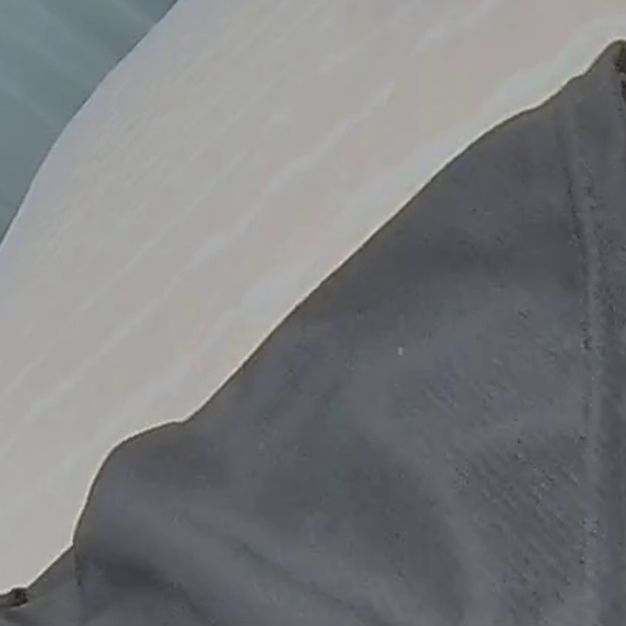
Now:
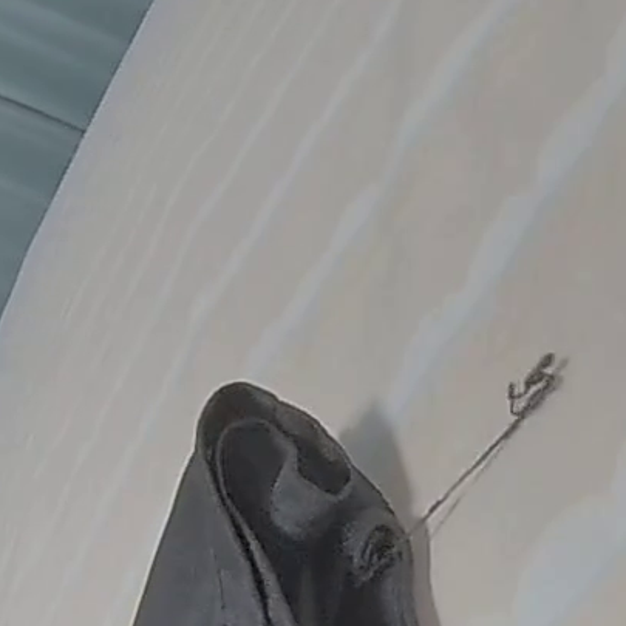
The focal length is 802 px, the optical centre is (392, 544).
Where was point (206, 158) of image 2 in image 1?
[122, 231]
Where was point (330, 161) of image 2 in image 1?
[105, 374]
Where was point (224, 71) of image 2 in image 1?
[179, 138]
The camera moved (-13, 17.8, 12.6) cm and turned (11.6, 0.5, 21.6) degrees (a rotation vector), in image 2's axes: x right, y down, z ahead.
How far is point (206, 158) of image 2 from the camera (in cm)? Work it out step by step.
Match in image 1: (122, 231)
Lens distortion: too large to triangulate
Depth by eye: about 39.1 cm
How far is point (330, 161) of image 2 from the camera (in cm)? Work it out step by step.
Match in image 1: (105, 374)
Lens distortion: too large to triangulate
Depth by eye: about 25.2 cm
